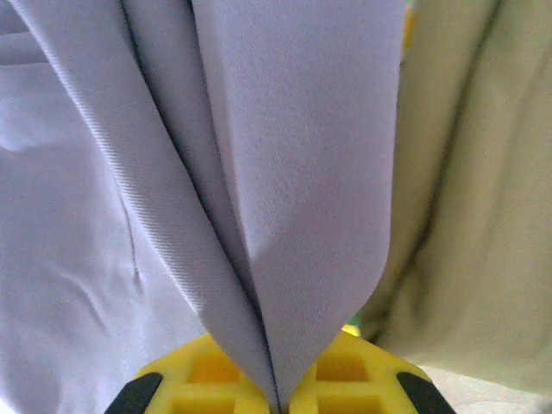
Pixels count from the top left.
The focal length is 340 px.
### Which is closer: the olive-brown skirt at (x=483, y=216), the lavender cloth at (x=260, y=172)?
The lavender cloth

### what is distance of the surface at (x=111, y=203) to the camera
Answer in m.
~0.182 meters

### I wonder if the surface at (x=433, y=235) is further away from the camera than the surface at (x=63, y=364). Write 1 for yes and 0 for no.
0

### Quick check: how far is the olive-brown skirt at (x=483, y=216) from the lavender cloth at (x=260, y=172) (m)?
~0.117 meters

